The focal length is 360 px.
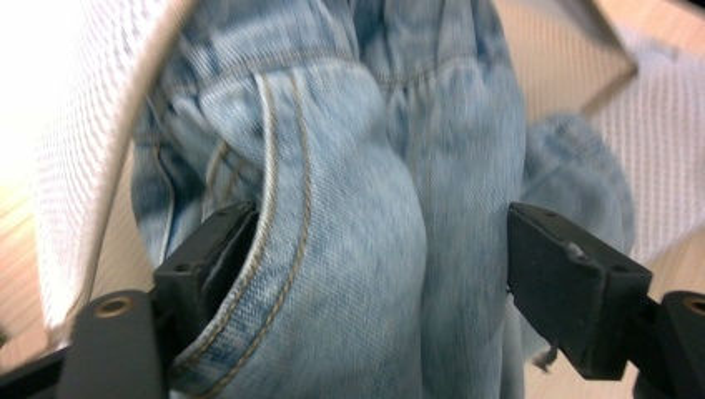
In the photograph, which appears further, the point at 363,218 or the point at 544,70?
the point at 544,70

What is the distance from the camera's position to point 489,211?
0.333 feet

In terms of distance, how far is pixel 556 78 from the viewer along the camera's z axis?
0.256 meters

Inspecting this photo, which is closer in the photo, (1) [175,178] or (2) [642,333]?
(2) [642,333]

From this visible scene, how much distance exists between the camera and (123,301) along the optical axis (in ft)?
0.213

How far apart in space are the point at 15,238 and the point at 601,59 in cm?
40.1

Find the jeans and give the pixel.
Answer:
(358, 206)

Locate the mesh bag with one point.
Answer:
(75, 125)

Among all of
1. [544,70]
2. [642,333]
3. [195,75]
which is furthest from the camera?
[544,70]

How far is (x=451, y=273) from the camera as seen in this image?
0.328 feet

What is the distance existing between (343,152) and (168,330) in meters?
0.049

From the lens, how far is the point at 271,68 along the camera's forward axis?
0.083 metres

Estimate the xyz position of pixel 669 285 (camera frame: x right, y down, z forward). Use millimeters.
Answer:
(194, 52, 220)

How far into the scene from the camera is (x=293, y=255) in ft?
0.237

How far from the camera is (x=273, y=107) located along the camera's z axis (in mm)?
79

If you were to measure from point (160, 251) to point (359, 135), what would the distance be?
87 millimetres

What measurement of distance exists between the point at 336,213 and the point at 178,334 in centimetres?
3.8

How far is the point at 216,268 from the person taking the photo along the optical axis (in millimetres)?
71

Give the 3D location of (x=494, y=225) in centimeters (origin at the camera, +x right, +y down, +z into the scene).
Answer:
(3.9, 0.7, 10.0)
